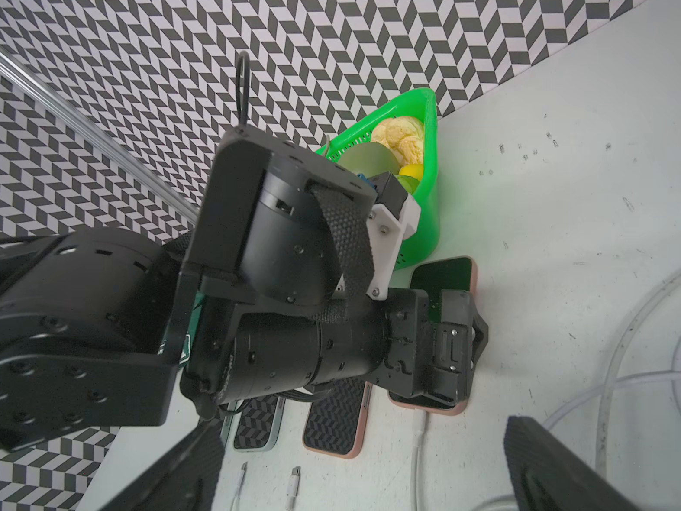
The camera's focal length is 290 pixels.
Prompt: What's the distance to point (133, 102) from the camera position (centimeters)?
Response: 62.8cm.

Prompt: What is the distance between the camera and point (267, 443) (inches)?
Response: 12.3in.

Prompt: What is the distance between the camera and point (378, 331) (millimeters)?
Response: 195mm.

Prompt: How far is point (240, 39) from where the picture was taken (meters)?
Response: 0.508m.

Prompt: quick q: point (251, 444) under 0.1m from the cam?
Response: No.

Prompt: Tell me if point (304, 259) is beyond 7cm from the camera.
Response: Yes.

